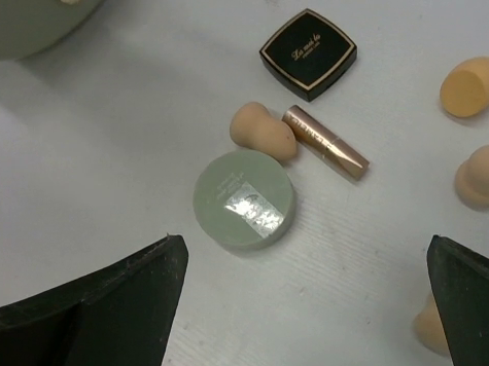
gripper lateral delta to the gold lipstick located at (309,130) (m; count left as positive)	-0.003
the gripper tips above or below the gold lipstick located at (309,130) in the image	below
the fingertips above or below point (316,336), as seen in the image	above
